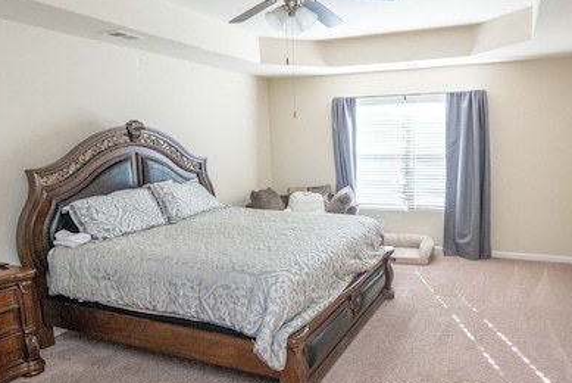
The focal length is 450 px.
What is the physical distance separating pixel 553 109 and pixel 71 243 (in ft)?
16.3

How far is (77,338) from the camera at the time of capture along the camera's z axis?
3695 mm

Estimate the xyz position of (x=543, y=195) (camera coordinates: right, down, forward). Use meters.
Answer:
(3.03, 0.04, 4.97)

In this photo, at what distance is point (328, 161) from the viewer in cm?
622

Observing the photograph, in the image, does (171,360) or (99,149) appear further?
(99,149)

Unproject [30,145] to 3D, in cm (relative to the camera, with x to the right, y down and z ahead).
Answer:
(-190, -34, 365)

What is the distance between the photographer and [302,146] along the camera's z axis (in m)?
6.39

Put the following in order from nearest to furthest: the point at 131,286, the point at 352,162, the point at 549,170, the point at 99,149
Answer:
the point at 131,286 < the point at 99,149 < the point at 549,170 < the point at 352,162

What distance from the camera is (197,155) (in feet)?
17.0

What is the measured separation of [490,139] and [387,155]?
131 centimetres

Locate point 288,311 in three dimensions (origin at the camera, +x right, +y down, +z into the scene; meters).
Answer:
(0.03, 0.69, 2.56)

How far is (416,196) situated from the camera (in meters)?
5.77

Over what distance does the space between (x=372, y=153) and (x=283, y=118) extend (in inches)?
55.1

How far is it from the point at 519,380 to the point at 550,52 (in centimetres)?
343

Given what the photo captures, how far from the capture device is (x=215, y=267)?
9.14 ft

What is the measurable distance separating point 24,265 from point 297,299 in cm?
211

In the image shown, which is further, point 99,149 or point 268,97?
point 268,97

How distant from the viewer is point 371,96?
5.83m

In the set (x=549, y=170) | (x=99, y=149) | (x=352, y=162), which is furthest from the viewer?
(x=352, y=162)

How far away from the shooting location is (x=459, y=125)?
5273mm

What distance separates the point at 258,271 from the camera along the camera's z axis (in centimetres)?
265

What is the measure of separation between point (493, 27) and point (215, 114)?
3.22 meters
